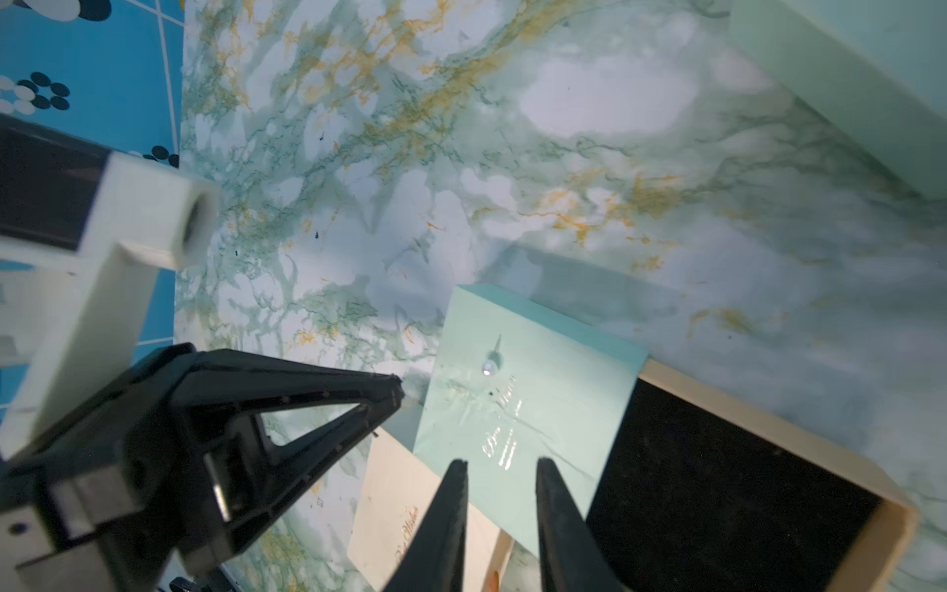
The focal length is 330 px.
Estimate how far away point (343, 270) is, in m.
0.267
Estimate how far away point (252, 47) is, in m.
0.339
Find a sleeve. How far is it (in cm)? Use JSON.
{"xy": [528, 410], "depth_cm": 14.8}
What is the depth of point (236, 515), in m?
0.127
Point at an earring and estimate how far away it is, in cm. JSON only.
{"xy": [489, 366], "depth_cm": 15.5}
